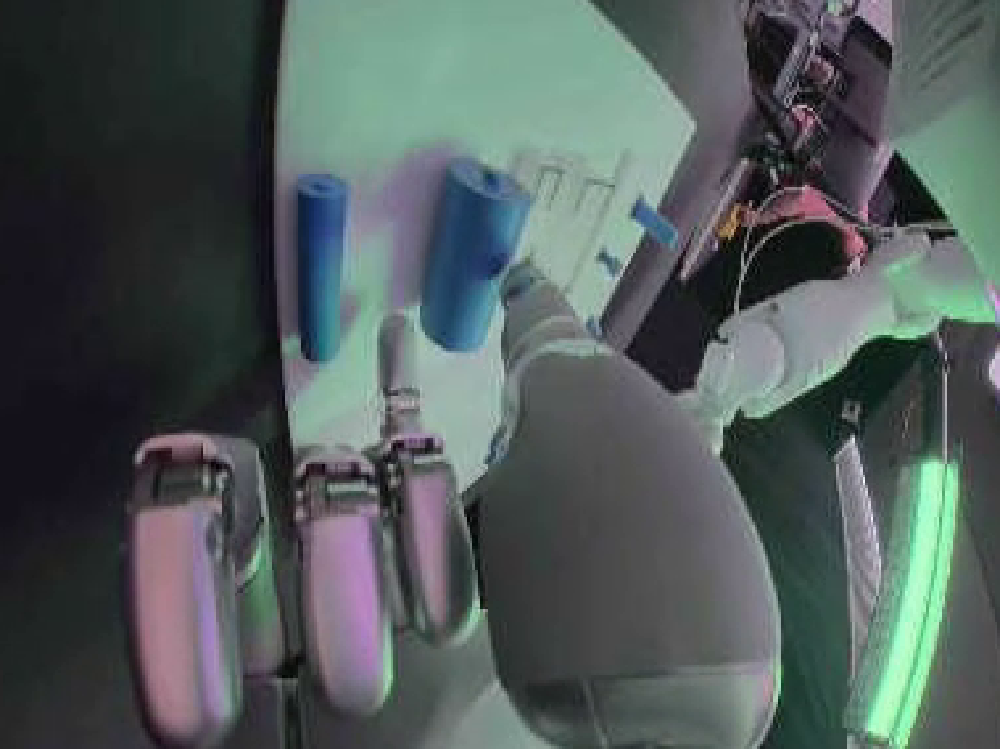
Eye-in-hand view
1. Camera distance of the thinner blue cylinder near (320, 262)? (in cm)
9.9 centimetres.
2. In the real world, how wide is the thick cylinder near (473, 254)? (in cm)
3.1 centimetres.
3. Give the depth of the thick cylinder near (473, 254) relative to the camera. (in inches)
4.9 inches.
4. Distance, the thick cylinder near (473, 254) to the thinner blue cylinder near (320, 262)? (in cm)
5.4 centimetres.
